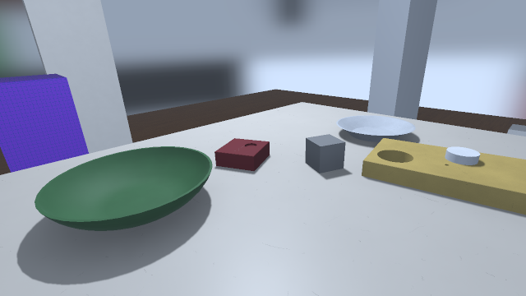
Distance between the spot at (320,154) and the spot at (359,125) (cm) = 23.8 cm
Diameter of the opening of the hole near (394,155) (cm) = 4.5 cm
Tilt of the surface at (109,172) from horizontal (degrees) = 45°
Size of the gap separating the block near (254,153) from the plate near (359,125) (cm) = 15.0 cm
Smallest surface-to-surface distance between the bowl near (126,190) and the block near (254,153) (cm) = 4.0 cm
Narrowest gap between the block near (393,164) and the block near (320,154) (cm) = 2.8 cm
